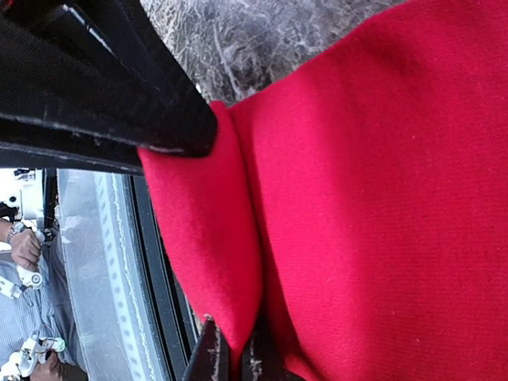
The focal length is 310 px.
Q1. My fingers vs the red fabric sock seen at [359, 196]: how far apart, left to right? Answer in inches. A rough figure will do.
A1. Something like 1in right.

